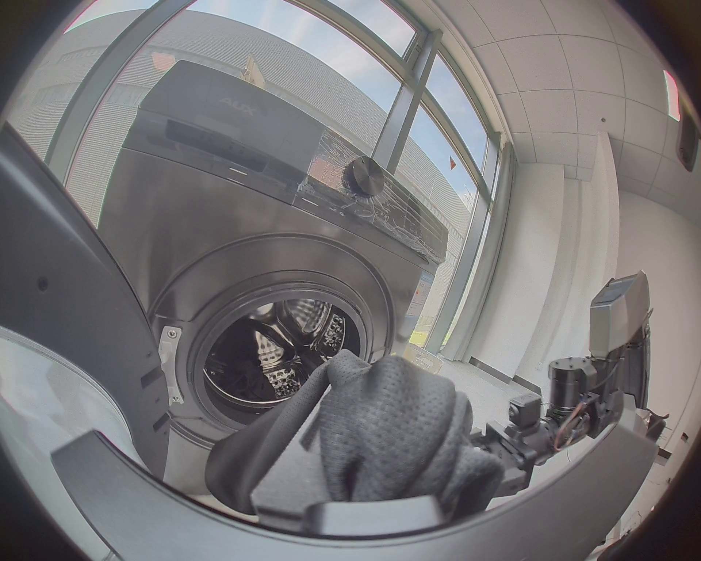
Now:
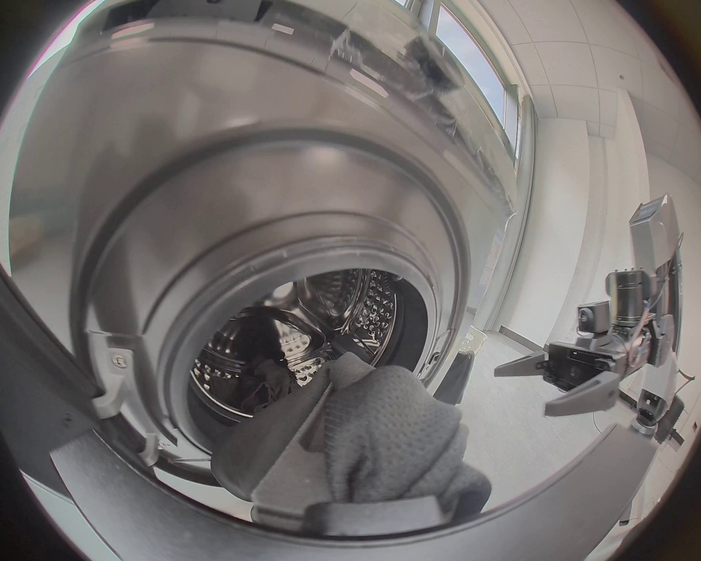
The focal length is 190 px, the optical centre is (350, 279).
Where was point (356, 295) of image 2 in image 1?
[324, 318]
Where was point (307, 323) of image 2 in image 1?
[282, 337]
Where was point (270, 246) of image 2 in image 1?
[262, 286]
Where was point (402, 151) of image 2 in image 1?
[333, 239]
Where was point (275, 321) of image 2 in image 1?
[256, 333]
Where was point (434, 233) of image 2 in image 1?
[359, 281]
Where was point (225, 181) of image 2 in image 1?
[245, 257]
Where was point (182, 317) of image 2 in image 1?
[215, 315]
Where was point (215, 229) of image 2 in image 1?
[238, 277]
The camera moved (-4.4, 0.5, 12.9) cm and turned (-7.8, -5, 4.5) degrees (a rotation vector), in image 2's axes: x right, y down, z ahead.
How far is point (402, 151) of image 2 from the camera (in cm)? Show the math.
Match in image 1: (333, 239)
Lens distortion: too large to triangulate
Depth ≈ 11.7 cm
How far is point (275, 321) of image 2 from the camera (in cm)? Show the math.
Match in image 1: (256, 333)
Lens distortion: too large to triangulate
Depth ≈ 44.9 cm
